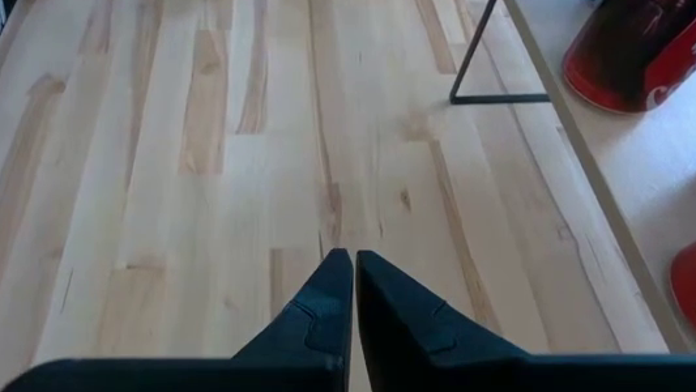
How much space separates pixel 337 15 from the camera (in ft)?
1.79

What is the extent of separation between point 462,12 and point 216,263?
1.480 feet

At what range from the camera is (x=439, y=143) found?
1.463 feet

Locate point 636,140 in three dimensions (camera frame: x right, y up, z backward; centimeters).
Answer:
(17.5, 3.4, -26.8)

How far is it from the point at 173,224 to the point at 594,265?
376mm

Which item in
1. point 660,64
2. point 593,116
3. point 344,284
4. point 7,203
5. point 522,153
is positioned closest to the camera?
point 344,284

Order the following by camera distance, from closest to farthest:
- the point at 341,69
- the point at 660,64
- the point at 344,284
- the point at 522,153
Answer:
the point at 344,284 → the point at 660,64 → the point at 522,153 → the point at 341,69

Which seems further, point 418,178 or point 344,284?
point 418,178

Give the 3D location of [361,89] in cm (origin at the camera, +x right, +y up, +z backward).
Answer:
(1.4, 11.9, -47.9)

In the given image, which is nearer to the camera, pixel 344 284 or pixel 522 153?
pixel 344 284

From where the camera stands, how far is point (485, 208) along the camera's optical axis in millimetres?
408

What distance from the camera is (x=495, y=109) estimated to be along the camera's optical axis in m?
0.48

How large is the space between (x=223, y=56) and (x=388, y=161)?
0.23 metres

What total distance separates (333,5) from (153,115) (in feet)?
0.91

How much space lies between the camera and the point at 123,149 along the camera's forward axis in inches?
16.11

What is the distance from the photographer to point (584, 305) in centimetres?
36.5

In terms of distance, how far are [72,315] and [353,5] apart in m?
0.47

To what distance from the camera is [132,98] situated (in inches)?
17.54

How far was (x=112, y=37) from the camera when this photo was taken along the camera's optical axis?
1.623ft

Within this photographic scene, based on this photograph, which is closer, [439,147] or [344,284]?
[344,284]

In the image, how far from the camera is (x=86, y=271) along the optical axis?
341 millimetres

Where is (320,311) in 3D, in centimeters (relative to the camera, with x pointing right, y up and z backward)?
(-0.5, -2.0, -7.1)

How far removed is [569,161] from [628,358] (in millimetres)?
460
